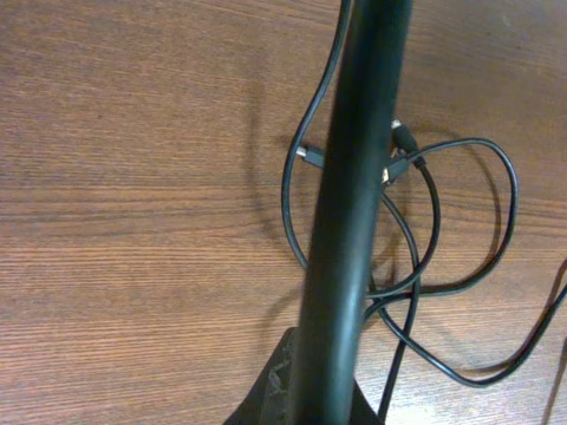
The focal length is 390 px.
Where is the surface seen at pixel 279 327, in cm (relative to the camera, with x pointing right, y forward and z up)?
(-0.2, 27.0, -8.1)

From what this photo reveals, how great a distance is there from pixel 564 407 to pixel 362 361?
0.715ft

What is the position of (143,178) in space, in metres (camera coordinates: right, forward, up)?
(-0.091, 0.259, 0.022)

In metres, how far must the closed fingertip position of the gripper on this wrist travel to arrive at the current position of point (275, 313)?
0.180

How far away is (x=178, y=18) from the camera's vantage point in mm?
280

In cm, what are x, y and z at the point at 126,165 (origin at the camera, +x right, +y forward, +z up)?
(-10.1, 25.7, 3.0)

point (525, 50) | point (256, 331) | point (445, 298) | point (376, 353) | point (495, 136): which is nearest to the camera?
point (256, 331)

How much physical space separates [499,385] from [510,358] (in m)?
0.026

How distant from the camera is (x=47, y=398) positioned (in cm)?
22.8

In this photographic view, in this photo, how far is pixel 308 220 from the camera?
287 millimetres

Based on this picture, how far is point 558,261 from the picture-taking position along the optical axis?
35.3cm

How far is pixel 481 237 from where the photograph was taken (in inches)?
12.97

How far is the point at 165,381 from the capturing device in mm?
246

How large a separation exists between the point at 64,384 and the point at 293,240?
0.161 m

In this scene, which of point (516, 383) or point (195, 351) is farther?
point (516, 383)

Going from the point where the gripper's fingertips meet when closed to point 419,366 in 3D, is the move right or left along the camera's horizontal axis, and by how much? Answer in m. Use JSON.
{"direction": "right", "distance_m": 0.102}

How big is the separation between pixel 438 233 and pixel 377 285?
2.72 inches

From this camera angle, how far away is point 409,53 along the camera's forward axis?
0.335 m

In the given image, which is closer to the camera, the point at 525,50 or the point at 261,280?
the point at 261,280

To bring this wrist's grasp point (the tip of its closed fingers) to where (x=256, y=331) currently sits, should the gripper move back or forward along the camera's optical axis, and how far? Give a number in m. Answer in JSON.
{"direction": "forward", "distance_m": 0.170}

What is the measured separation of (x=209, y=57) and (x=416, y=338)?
0.876 feet

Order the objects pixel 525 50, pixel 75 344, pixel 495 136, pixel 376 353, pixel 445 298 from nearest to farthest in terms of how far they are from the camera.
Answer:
pixel 75 344 < pixel 376 353 < pixel 445 298 < pixel 495 136 < pixel 525 50

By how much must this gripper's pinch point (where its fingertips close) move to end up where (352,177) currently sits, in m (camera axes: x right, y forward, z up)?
(0.002, -0.045, 0.038)

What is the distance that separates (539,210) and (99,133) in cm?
38.3

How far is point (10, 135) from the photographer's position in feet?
0.792

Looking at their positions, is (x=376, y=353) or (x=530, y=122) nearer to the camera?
(x=376, y=353)

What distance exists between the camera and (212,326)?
0.258m
